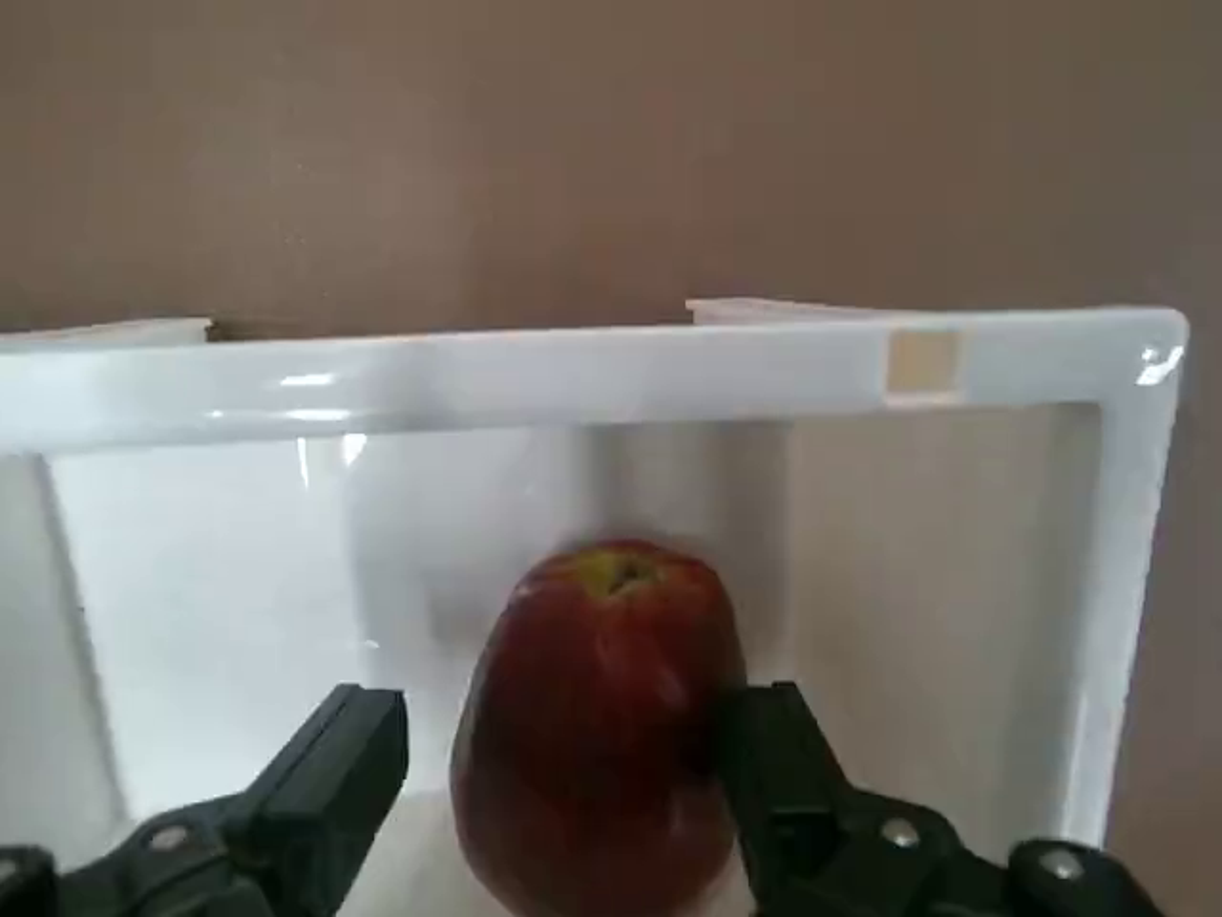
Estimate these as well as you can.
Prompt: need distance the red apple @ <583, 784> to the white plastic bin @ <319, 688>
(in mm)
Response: 98

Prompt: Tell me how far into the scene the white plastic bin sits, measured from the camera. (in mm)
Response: 207

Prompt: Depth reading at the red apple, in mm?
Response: 146

